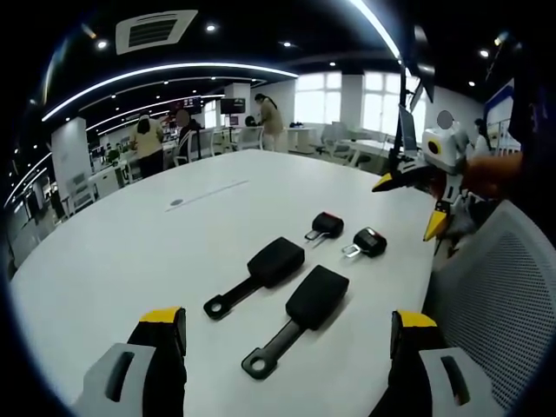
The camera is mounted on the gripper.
<question>The surface at (309, 277) and the surface at (320, 103): which one is nearer to the camera?</question>
<answer>the surface at (309, 277)</answer>
<question>I'd like the distance from the camera to the surface at (345, 131).</question>
<answer>About 3.23 m.</answer>
<question>Is the surface at (383, 327) in excess of 0.1 m from the lens? Write 1 for yes and 0 for no.</question>
<answer>1</answer>
